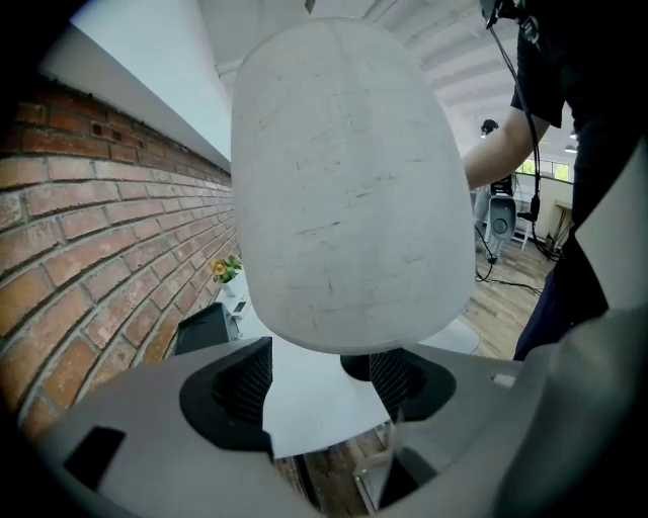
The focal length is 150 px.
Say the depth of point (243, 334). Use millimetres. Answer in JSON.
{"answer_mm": 347}

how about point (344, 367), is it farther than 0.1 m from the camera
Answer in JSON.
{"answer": true}

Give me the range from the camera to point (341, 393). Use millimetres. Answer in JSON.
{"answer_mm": 198}

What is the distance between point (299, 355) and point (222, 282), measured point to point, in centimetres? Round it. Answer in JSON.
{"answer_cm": 38}

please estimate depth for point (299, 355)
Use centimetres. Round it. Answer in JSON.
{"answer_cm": 27}

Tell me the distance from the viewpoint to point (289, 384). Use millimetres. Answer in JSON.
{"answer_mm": 224}

